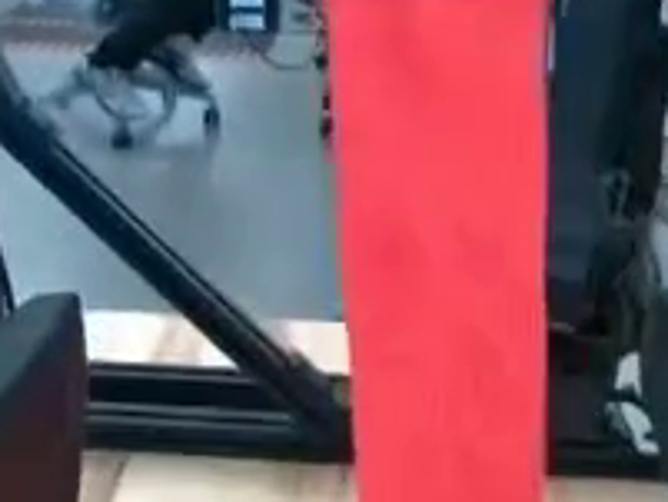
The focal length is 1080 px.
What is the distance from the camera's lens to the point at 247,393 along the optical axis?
26.87 inches

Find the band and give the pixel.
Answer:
(437, 177)

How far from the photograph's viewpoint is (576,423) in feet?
2.094

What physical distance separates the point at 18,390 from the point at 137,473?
0.566 metres

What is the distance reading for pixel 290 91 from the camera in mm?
3794

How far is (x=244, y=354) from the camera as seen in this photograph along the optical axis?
0.631 meters

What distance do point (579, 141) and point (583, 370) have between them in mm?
133

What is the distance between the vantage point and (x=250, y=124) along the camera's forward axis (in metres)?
3.461

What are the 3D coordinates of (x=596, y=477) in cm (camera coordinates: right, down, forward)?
(14.9, 12.8, 64.3)

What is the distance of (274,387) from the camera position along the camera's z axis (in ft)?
2.096

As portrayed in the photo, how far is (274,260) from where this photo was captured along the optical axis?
2568mm

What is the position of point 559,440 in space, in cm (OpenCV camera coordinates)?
(12.9, 10.8, 64.5)

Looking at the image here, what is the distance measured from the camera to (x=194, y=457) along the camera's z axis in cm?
64.8

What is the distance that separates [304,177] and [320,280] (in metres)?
0.645

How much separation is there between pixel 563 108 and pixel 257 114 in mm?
3036
